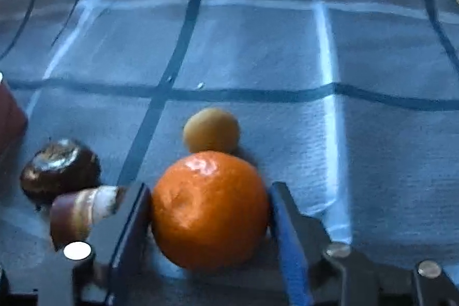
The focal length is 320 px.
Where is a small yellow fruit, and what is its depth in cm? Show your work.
Location: (210, 130)
Endpoints: (182, 129), (240, 131)
Size in pixels = sqrt((240 - 182)**2 + (131 - 129)**2) = 58 px
Actual size ~ 2.8 cm
Depth = focal length * actual size / size in pixels = 320 * 2.8 / 58 = 15.4 cm
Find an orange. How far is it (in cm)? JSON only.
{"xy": [210, 208], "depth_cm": 9.9}
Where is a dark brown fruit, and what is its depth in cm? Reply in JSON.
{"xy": [58, 169], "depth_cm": 13.6}
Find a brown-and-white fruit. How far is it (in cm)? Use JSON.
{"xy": [84, 211], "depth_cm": 11.3}
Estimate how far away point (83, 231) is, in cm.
10.9
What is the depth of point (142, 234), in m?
0.100
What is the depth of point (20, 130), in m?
0.198
